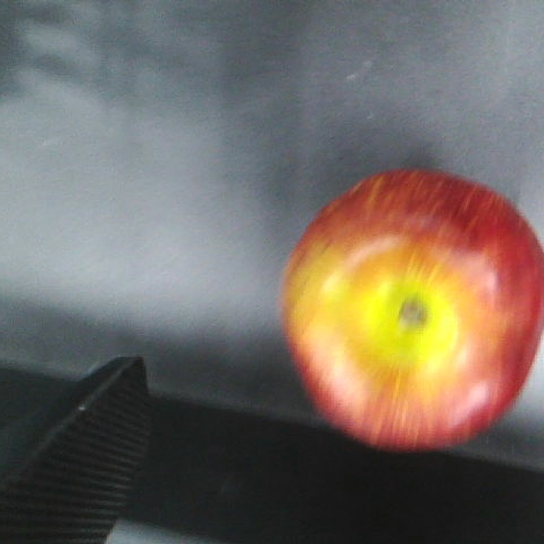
Using the camera on the wrist, should the hand be nudged up or down to point right at the apple near [416, 310]? Up.
how far is the apple near [416, 310] off the gripper centerline, left or right in cm? Right 1.4 cm.
Along the approach axis only, how far from the fingertips to the apple near [416, 310] in cm? 1.6 cm.
